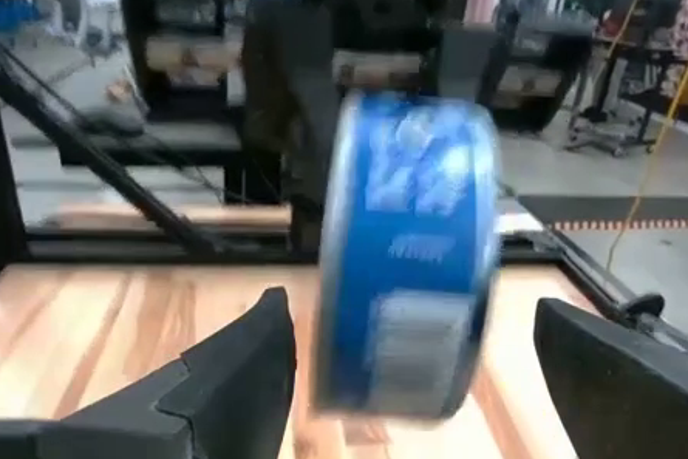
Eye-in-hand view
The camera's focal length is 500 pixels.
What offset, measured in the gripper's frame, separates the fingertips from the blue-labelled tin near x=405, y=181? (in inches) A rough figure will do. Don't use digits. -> Left: zero inches, up: one inch, forward: zero inches.
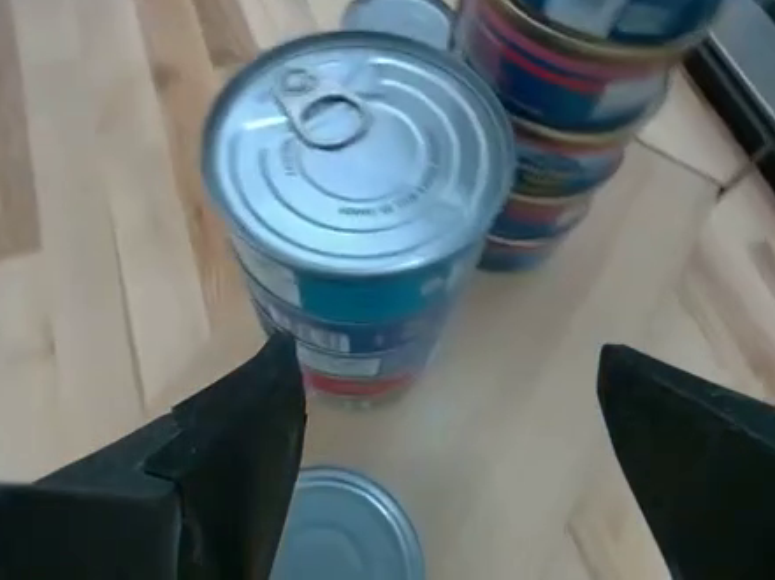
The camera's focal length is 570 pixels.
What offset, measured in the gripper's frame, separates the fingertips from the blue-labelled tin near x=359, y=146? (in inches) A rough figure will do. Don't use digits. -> Left: one inch, up: one inch, forward: three inches.
